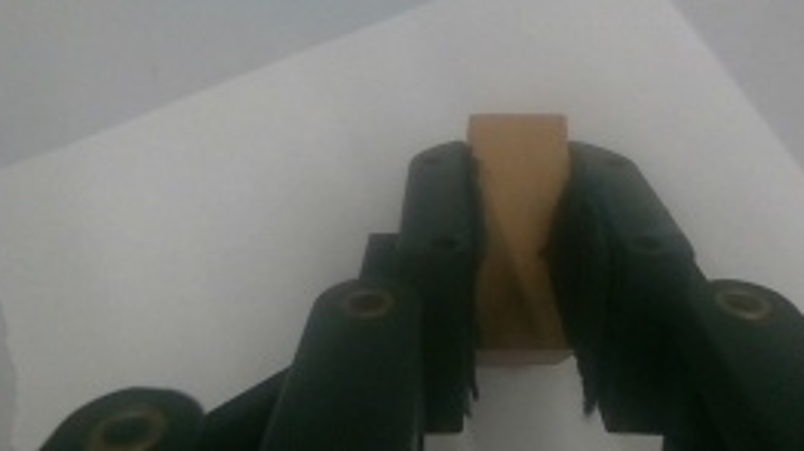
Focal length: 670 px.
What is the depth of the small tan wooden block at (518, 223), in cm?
10.0
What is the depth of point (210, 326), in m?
0.113
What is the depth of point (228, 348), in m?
0.111
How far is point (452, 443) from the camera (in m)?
0.109
